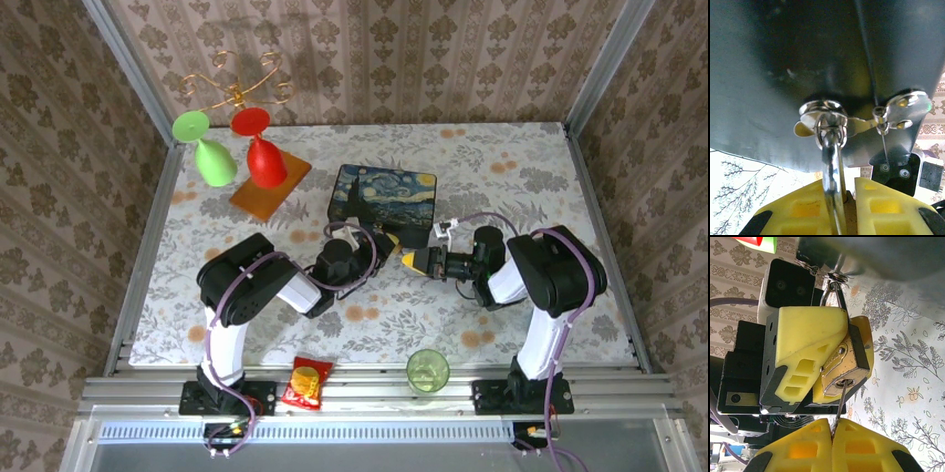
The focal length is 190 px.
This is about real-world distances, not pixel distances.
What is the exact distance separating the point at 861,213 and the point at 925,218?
20mm

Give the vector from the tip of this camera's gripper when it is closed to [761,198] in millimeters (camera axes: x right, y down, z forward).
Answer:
(-59, 28, 56)

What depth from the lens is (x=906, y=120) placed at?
7.6 cm

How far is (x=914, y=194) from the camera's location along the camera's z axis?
16.0 centimetres

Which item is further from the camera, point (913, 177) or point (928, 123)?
point (928, 123)

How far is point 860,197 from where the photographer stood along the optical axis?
0.232 feet

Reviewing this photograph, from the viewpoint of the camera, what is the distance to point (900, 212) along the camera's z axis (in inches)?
2.61

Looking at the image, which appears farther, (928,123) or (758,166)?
(928,123)

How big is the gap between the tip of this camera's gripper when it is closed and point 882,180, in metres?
0.093

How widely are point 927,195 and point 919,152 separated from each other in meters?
0.038

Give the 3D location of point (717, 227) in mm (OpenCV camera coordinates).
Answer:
(-63, 63, 113)

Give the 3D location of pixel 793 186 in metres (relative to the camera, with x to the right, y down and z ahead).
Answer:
(-0.034, 0.071, 0.197)

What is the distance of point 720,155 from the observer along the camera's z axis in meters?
0.117

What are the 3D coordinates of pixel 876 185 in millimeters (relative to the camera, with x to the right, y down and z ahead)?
(21, 29, 80)

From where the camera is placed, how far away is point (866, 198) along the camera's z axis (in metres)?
0.070

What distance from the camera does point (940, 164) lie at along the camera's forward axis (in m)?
0.166

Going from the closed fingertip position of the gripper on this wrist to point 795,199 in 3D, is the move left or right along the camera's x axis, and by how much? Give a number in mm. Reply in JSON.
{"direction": "left", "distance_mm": 21}

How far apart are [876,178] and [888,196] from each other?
0.111m

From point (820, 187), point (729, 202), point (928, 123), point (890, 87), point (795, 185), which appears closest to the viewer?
point (890, 87)

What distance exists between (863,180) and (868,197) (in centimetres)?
1.5

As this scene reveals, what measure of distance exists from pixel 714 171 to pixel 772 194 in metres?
0.063

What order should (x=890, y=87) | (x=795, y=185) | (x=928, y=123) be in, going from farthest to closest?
(x=928, y=123) → (x=795, y=185) → (x=890, y=87)

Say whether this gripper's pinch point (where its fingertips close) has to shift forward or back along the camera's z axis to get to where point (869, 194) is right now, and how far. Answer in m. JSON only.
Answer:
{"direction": "back", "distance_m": 0.021}

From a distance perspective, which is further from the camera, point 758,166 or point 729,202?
point 758,166

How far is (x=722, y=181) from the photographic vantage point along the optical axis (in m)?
0.118

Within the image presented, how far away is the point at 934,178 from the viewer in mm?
160
